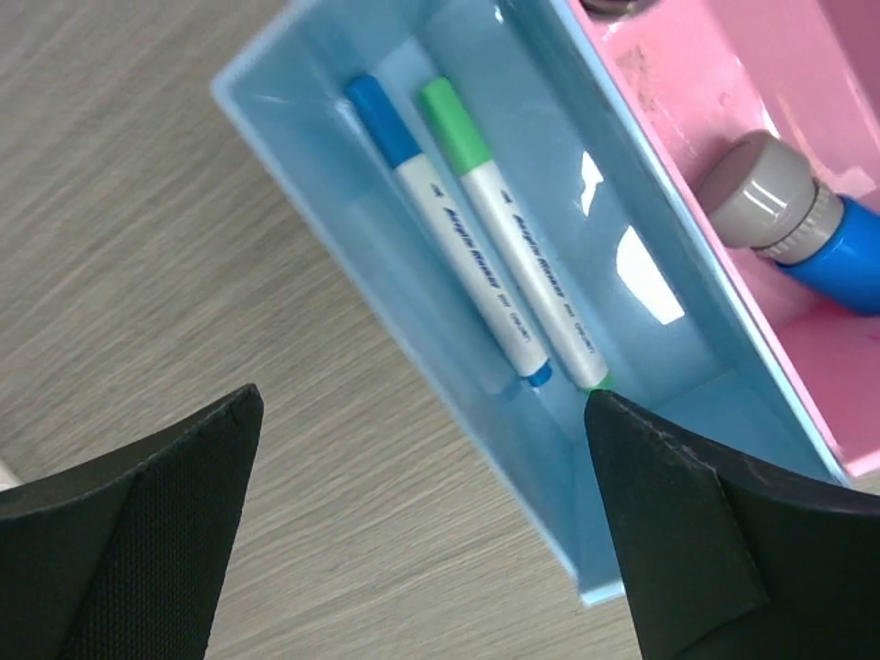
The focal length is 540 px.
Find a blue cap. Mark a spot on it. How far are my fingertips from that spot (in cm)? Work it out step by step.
Where the fingertips would meet: at (429, 399), depth ≈ 14.9 cm
Blue cap: at (365, 92), depth ≈ 17.5 cm
Forward = object depth − fingertip depth = 17.5 − 14.9 = 2.6 cm
Right of the fingertips ≈ -2.1 cm
Down from the fingertips ≈ -9.6 cm
Total distance = √(forward² + right² + down²) = √(2.6² + (-2.1)² + (-9.6)²) = 10.2 cm
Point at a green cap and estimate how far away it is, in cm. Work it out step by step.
Location: (454, 127)
Edges: (429, 84), (475, 167)
Span in pixels = √((475 − 429)² + (167 − 84)²) = 95 px
Real span ≈ 3.0 cm
Depth = focal length × real span / span in pixels = 540 × 3.0 / 95 = 17.1 cm
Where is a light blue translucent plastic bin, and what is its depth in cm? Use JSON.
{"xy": [685, 351], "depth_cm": 19.9}
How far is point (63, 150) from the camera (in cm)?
20.9
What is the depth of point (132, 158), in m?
0.206
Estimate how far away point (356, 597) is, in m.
0.258
